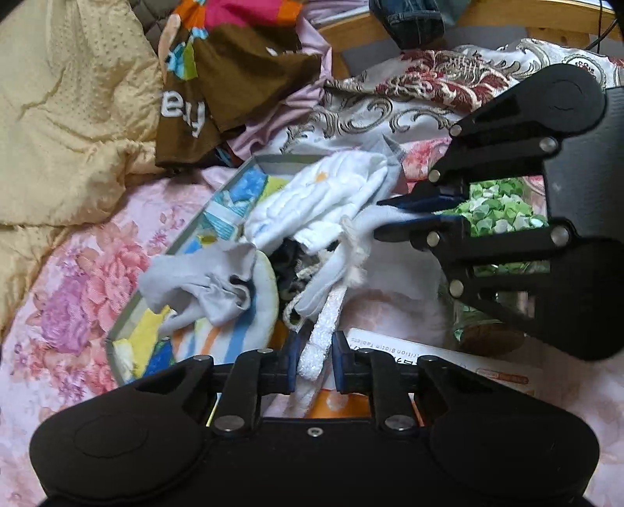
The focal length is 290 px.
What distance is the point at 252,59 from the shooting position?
1.160 ft

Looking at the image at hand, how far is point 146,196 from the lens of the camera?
0.461m

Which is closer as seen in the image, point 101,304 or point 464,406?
point 464,406

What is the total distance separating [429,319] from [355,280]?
5.7cm

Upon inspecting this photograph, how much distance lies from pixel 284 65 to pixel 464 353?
1.415 ft

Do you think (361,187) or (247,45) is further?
(247,45)

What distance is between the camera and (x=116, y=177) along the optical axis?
1.302ft

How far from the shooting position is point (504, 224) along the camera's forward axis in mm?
179

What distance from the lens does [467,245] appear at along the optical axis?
0.114 meters

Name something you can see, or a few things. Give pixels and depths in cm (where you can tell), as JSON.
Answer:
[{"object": "yellow quilt", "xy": [58, 116]}, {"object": "grey sock", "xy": [203, 284], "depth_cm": 20.1}, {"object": "brown printed shirt", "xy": [218, 78], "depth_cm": 38.0}, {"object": "striped sock", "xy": [233, 335], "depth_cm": 17.9}, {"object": "white garment", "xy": [320, 199], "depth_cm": 21.0}, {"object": "fluffy white sock", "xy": [327, 319], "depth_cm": 15.9}]

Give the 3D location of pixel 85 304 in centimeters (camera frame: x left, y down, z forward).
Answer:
(35.8, 5.4, 34.7)

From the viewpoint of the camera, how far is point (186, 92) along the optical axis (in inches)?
16.97

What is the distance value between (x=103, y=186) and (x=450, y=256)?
509 mm

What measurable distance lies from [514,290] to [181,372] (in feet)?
0.408

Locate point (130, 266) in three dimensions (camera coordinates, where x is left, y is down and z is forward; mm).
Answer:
(287, -5, 388)

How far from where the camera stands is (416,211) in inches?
6.08

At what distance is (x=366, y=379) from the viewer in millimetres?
99
